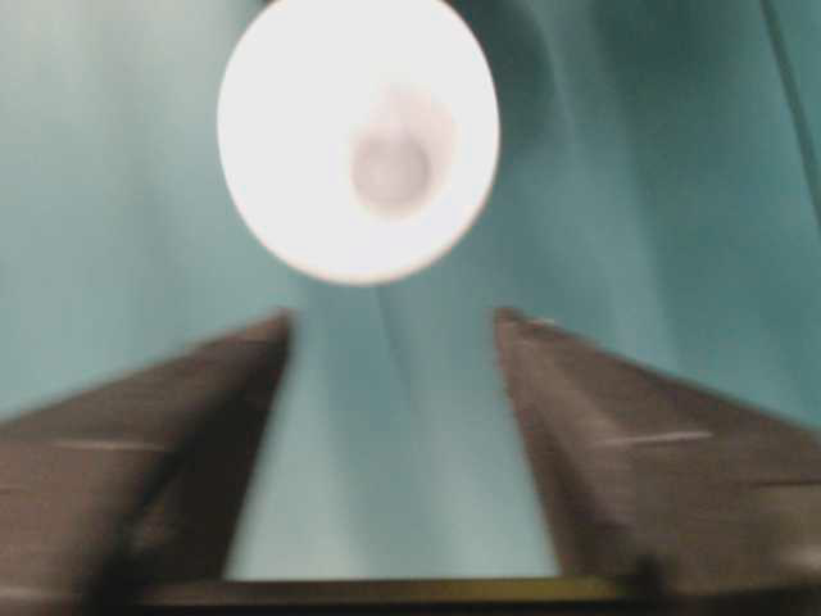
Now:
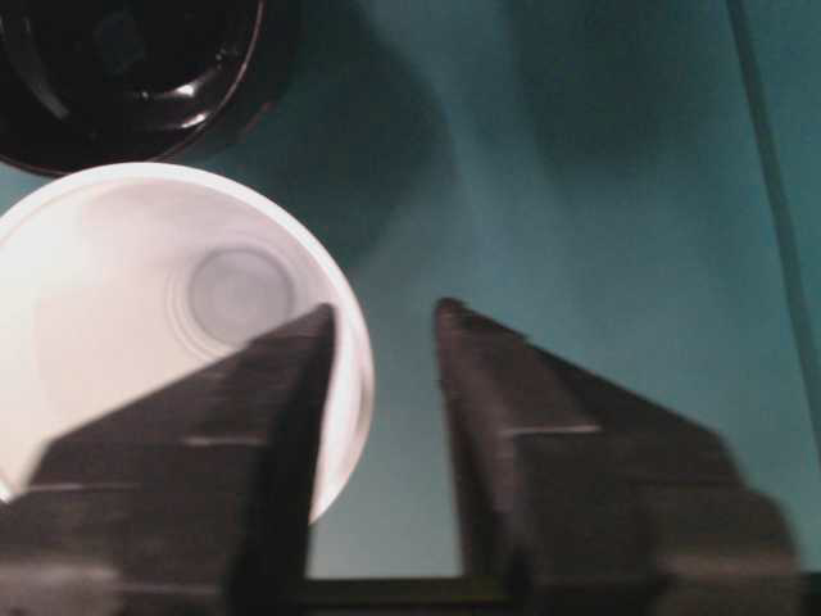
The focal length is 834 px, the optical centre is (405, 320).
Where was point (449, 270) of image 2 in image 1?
[552, 182]
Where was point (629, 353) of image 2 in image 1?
[691, 252]
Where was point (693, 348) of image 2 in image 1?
[742, 250]
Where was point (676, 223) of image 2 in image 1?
[727, 152]
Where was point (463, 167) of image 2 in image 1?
[566, 106]
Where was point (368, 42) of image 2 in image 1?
[501, 18]
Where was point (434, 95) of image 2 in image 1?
[546, 55]
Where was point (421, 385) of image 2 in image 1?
[526, 272]
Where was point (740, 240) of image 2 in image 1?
[778, 166]
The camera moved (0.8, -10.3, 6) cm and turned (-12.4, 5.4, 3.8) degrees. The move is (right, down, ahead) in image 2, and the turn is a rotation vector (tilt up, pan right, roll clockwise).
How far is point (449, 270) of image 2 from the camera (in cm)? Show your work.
Match in image 1: (552, 182)
Lens distortion: small
With the camera's turn undone = (552, 182) rotated by (12.4, -5.4, -3.8) degrees = (462, -18)
Parallax in y = -18 - 270 = -288 px
Pixels from centre = -18 - 320 = -338 px
Depth = (focal length × move down - pixels from centre × move ahead) / parallax = (834 × (-10.3) - (-338) × 6) / (-288) = (-8590.2 - (-2028)) / (-288) = -6562.2 / (-288) = 22.8 cm
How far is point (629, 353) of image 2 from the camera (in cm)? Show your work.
Match in image 1: (691, 252)
Lens distortion: small
With the camera's turn undone = (691, 252) rotated by (12.4, -5.4, -3.8) degrees = (605, 52)
Parallax in y = 52 - 353 = -301 px
Pixels from centre = 52 - 320 = -268 px
Depth = (focal length × move down - pixels from centre × move ahead) / parallax = (834 × (-10.3) - (-268) × 6) / (-301) = (-8590.2 - (-1608)) / (-301) = -6982.2 / (-301) = 23.2 cm
